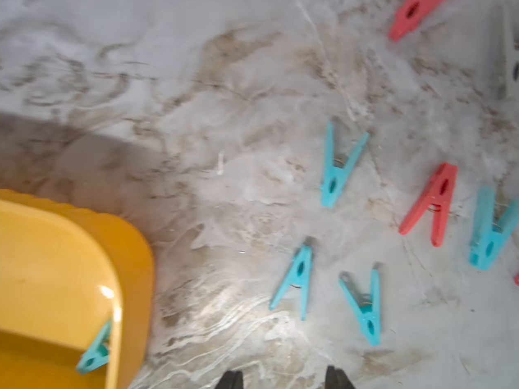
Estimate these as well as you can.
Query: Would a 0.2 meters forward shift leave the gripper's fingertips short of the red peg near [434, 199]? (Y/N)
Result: N
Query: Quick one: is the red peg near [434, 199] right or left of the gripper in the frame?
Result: right
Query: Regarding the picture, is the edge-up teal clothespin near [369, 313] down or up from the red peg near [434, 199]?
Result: down
